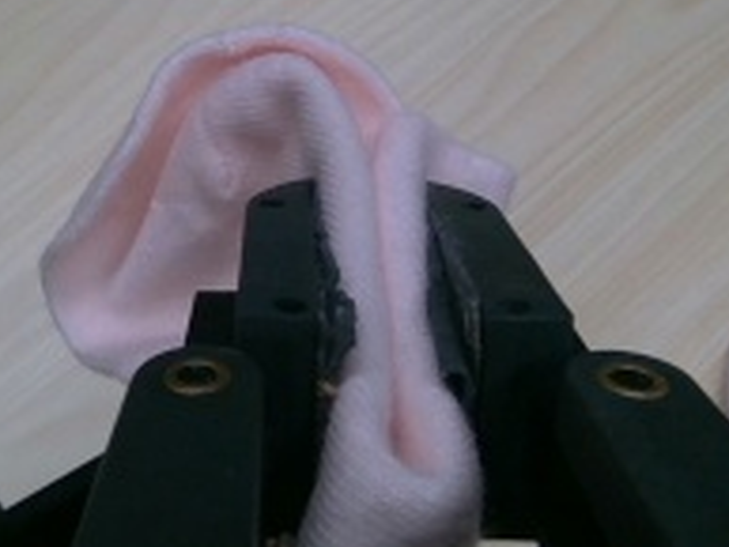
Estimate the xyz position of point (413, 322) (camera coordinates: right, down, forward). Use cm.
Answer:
(0.5, 0.5, 9.1)

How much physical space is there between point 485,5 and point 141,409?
26.0 cm

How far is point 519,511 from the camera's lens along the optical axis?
0.084 metres

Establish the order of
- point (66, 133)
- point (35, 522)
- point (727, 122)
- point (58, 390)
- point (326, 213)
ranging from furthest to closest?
1. point (727, 122)
2. point (66, 133)
3. point (58, 390)
4. point (326, 213)
5. point (35, 522)

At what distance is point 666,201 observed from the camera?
0.273 m

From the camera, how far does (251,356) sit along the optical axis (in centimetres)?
7.8

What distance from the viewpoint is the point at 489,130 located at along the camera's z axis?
27.7 cm

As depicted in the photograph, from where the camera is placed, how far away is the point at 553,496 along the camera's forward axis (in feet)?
0.270

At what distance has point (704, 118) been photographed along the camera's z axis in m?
0.287

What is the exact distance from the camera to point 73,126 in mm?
261

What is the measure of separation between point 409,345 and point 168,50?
21.8 centimetres

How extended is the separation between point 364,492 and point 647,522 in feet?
0.089

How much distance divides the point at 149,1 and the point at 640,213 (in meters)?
0.183

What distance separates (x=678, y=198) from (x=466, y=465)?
0.217 m

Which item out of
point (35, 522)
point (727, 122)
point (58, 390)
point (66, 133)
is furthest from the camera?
point (727, 122)

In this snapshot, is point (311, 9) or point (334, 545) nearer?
point (334, 545)

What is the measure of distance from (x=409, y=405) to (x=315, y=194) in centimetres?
3.3

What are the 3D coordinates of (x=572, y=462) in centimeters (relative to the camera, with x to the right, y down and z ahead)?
(1.8, 1.6, 7.3)

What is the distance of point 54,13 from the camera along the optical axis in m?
0.277

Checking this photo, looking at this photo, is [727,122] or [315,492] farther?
[727,122]

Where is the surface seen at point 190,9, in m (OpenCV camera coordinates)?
(-0.062, -0.095, 0.283)

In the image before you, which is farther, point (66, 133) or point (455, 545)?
point (66, 133)

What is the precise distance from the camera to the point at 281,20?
285 millimetres
